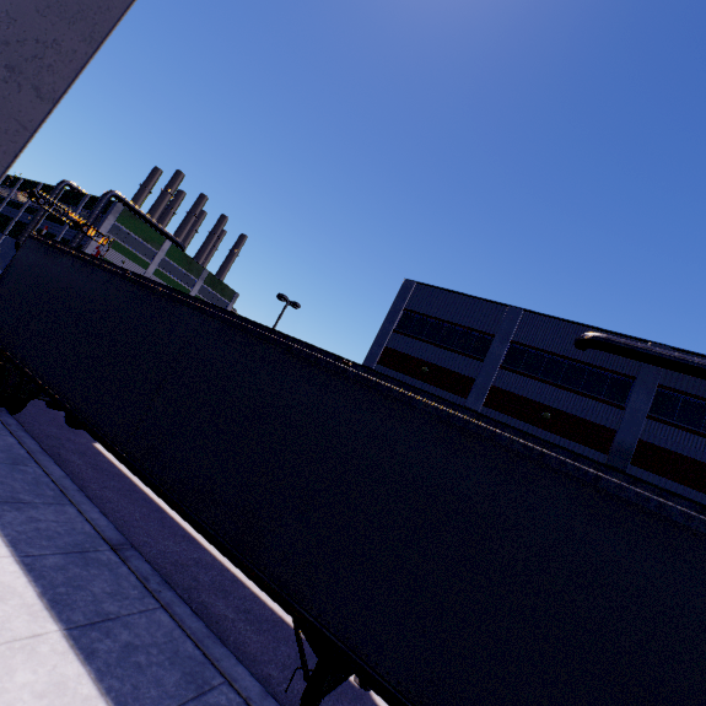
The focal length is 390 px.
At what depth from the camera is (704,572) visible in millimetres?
3191

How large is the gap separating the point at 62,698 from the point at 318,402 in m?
3.49

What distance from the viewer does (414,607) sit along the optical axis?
389 centimetres

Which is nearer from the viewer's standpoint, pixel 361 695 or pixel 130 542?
pixel 361 695

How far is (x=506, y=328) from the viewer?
85.0 feet

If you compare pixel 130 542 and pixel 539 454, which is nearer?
pixel 539 454

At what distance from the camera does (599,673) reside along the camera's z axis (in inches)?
127

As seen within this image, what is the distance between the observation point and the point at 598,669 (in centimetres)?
323

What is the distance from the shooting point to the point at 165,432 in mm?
5976

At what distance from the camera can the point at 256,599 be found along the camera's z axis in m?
6.71

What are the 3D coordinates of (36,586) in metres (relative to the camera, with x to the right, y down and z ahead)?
(-3.42, 2.52, 4.25)

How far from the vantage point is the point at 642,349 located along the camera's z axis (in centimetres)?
2144

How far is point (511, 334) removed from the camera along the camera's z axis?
25.7 meters

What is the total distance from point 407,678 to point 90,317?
807 cm

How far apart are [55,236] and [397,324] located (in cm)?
5275

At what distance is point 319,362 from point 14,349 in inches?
303

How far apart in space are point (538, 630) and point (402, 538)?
4.54ft

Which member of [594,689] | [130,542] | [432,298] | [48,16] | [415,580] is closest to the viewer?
[48,16]

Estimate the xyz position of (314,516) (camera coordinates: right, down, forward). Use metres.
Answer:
(-0.45, 1.90, 4.60)

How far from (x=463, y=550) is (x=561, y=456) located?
4.41 feet

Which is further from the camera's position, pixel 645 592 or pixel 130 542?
pixel 130 542

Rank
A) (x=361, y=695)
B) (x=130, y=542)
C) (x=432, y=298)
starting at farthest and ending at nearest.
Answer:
(x=432, y=298), (x=130, y=542), (x=361, y=695)

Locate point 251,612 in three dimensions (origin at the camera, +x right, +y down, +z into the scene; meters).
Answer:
(-1.63, 4.12, 6.29)
